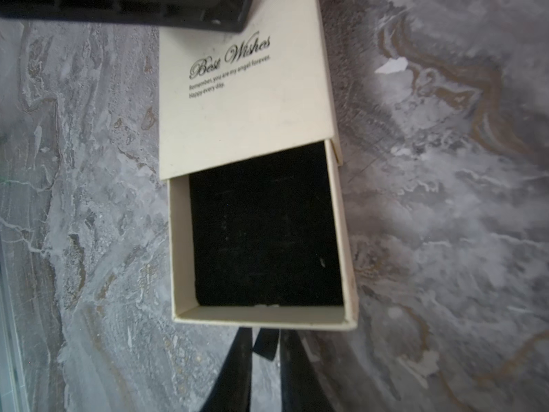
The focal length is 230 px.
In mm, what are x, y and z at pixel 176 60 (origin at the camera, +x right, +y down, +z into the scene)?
(-50, -69, 115)

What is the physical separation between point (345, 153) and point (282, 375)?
3.58 inches

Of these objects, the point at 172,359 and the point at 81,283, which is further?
the point at 81,283

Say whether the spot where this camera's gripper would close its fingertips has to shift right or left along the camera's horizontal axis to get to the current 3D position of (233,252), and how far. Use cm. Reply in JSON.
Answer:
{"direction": "left", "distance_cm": 1.9}

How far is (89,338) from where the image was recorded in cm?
15.8

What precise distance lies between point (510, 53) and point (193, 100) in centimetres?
13.2

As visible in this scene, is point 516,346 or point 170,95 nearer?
point 516,346

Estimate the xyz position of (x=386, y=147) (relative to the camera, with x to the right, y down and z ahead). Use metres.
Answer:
(0.050, -0.025, 0.104)

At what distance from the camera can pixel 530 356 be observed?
0.080 meters

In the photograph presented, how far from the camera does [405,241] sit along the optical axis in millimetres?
97

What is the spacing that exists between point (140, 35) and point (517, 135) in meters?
0.240

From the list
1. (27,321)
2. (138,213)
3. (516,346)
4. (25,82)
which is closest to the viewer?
(516,346)

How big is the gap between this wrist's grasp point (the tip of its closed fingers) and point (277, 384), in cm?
3.1

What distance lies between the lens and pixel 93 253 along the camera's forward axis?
16.7cm

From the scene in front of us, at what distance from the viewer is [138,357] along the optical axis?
14.0cm

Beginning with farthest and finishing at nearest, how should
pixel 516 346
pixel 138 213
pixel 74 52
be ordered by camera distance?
1. pixel 74 52
2. pixel 138 213
3. pixel 516 346

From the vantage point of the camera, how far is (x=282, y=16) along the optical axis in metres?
0.095

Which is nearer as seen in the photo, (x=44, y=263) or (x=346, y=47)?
(x=346, y=47)

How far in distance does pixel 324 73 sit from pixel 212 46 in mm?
58

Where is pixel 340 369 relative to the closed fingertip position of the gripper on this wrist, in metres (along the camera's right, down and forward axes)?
(0.030, 0.016, 0.004)

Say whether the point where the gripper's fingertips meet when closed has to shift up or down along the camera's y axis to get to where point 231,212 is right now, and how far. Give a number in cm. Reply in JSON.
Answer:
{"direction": "up", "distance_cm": 4.6}

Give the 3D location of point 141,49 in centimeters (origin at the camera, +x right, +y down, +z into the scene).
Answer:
(-10.4, -11.4, 17.5)

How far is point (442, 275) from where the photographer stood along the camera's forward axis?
91mm

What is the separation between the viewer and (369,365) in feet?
0.316

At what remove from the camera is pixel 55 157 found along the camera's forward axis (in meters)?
0.202

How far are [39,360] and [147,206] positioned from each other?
0.152 m

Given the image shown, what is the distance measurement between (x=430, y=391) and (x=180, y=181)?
133 mm
